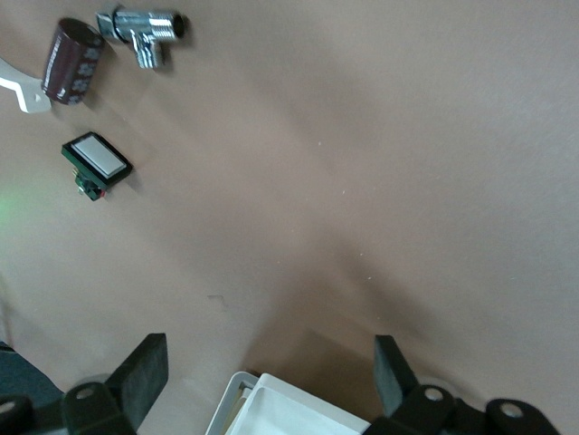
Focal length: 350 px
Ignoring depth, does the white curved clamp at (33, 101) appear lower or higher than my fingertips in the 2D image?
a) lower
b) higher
b) higher
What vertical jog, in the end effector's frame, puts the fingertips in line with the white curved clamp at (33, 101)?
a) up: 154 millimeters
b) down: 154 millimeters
a) up: 154 millimeters
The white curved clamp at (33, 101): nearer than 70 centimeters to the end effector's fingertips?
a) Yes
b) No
a) Yes
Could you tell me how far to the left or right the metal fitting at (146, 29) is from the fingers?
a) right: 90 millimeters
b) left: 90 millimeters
b) left: 90 millimeters
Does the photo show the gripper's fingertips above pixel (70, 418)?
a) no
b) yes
b) yes
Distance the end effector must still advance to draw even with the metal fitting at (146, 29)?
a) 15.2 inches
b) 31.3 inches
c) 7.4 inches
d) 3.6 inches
d) 3.6 inches
